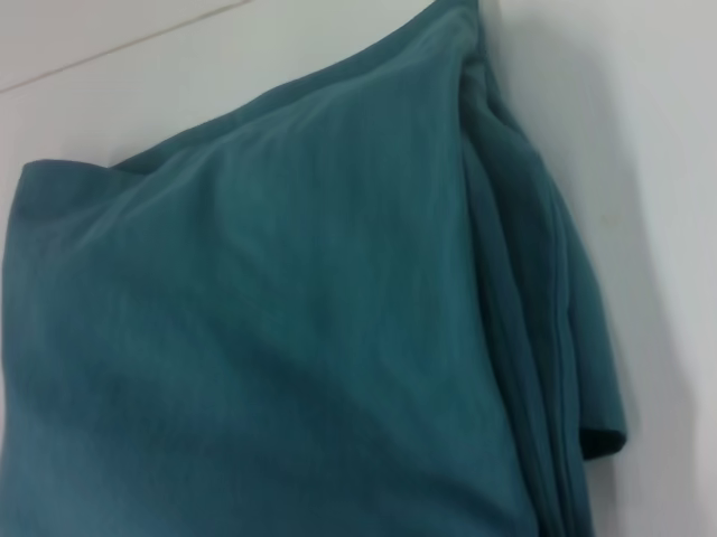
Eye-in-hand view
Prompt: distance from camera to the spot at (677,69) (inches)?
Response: 9.5

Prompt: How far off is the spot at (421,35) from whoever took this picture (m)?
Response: 0.285

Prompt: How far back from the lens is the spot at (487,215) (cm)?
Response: 22.6

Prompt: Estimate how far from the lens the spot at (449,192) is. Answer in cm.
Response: 22.5

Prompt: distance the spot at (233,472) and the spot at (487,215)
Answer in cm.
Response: 11.8

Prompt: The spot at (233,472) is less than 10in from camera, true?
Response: Yes

